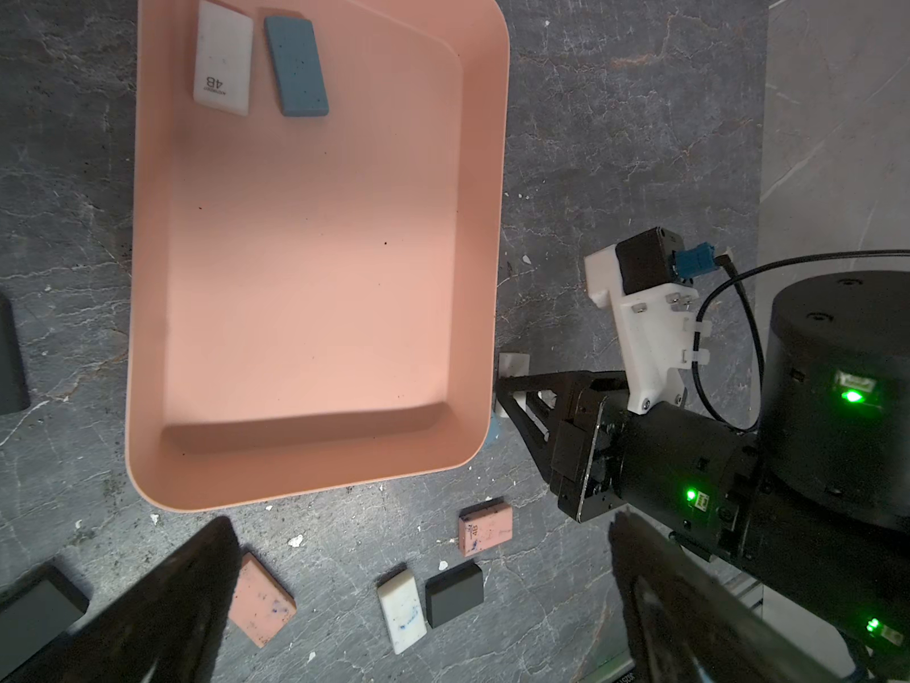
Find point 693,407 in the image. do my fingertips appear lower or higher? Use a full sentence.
The fingertips are lower in the image.
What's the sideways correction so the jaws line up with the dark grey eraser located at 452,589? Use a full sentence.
Lining my fingers up with the dark grey eraser located at 452,589 takes a sideways move of 1.9 cm right.
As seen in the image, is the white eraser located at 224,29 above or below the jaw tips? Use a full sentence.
The white eraser located at 224,29 appears above the jaw tips in the image.
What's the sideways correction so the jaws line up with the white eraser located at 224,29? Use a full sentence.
Lining my fingers up with the white eraser located at 224,29 takes a sideways move of 10.0 cm left.
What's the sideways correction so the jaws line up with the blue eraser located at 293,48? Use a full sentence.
Lining my fingers up with the blue eraser located at 293,48 takes a sideways move of 7.1 cm left.
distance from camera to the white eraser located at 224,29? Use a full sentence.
The distance from the camera to the white eraser located at 224,29 is 19.0 cm.
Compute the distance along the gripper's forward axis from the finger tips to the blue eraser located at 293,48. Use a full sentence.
Along where the gripper points, the separation between its tips and the blue eraser located at 293,48 is 18.2 cm.
